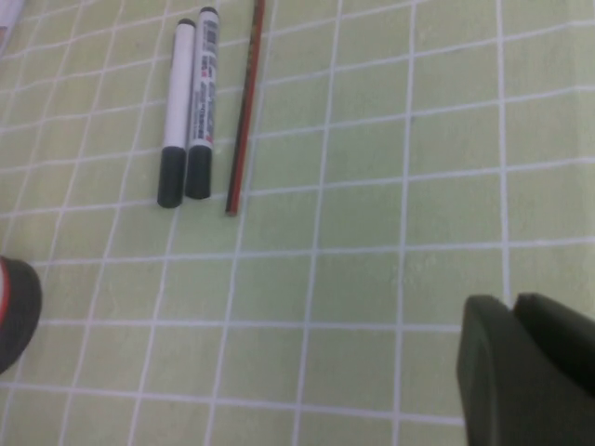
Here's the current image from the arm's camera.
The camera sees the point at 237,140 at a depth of 13.8in.
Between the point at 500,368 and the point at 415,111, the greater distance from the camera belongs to the point at 415,111.
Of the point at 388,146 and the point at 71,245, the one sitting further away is the point at 71,245.
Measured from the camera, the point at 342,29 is 14.1in away.
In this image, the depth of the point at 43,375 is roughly 13.5in.
